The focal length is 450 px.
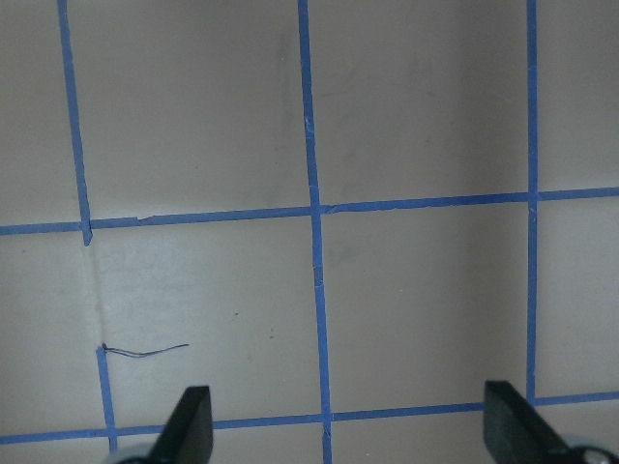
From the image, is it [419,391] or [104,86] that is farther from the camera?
[419,391]

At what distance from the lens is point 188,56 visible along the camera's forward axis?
18.24 inches

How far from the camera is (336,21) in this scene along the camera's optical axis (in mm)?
463

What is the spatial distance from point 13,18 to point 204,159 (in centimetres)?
23.8

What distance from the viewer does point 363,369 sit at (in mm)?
513

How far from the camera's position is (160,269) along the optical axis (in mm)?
491

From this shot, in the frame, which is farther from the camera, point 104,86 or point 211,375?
point 211,375

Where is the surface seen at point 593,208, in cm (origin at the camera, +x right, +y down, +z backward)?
(31.2, -2.6, -49.6)

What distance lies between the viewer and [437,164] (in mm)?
485

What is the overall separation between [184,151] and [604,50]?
458 mm

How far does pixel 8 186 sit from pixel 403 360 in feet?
1.54

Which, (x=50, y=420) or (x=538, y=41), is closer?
(x=538, y=41)

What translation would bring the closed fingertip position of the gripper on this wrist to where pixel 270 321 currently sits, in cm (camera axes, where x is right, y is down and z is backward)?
(-5.8, 4.2, -34.3)

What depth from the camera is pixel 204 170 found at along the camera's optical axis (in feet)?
1.57

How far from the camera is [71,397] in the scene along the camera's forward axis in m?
0.51

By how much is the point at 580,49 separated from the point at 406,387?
41.3 centimetres

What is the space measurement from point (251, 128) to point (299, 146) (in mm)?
53

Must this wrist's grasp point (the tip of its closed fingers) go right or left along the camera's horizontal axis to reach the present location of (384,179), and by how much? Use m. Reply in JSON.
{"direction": "right", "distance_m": 0.067}

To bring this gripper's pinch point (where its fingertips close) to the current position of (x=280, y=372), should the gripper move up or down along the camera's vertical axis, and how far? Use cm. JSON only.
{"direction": "down", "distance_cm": 10.2}

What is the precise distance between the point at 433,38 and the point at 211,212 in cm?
29.7

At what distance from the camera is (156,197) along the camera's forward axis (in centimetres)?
48.1

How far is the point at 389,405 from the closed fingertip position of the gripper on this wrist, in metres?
0.40

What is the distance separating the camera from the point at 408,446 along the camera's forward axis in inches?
20.74

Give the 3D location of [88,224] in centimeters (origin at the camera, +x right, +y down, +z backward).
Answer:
(-23.9, -0.8, -48.3)

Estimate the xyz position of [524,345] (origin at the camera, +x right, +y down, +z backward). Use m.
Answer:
(0.244, 0.130, -0.515)
